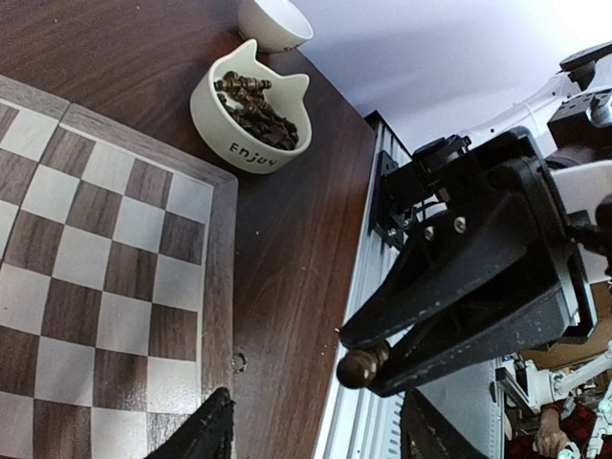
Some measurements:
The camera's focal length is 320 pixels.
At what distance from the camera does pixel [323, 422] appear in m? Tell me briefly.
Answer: Close to 0.24 m.
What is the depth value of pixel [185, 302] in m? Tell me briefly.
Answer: Roughly 0.18 m from the viewpoint.
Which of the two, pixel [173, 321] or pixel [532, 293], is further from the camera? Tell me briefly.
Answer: I'd go with pixel [173, 321].
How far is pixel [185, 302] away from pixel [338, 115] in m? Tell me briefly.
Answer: ~0.41 m
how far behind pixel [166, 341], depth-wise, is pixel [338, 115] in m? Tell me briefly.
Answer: by 0.33 m
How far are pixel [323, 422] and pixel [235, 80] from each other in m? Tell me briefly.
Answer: Close to 0.34 m.
